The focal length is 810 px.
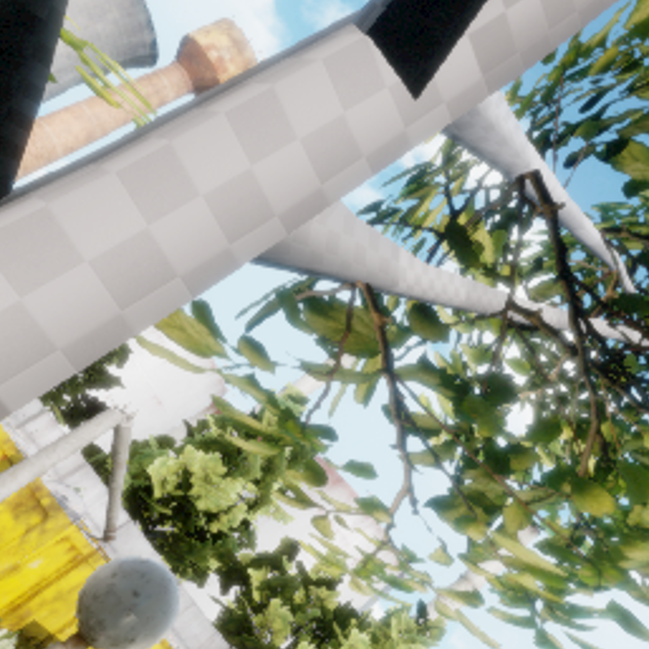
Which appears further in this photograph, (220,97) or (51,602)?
(51,602)

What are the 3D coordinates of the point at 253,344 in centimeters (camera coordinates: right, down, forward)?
(-16, 6, 207)

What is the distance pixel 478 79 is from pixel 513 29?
10 cm

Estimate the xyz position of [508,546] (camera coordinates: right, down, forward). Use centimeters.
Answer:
(52, 62, 217)

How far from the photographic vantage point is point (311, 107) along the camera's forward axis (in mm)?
1153

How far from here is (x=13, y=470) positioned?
681 inches

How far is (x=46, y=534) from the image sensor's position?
19385mm

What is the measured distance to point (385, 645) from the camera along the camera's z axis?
84.1ft

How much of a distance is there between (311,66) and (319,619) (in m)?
32.1

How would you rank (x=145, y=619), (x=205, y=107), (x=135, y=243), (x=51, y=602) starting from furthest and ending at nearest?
1. (x=51, y=602)
2. (x=145, y=619)
3. (x=205, y=107)
4. (x=135, y=243)

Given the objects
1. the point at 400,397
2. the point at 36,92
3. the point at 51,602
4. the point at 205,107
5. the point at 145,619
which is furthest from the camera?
the point at 51,602

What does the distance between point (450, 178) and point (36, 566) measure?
1915cm

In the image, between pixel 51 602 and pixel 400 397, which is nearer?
pixel 400 397

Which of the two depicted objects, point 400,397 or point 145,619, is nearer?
point 400,397

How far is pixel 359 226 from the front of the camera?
5.08 feet

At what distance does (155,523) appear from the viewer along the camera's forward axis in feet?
94.2

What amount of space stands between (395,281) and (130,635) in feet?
5.38

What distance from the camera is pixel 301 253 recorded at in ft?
4.43

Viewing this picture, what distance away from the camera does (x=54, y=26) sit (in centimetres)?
133

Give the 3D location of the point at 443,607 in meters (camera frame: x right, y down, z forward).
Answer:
(0.43, 1.02, 2.81)

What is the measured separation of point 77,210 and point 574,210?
4.08ft

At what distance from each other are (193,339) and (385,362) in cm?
63

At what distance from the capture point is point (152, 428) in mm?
74085
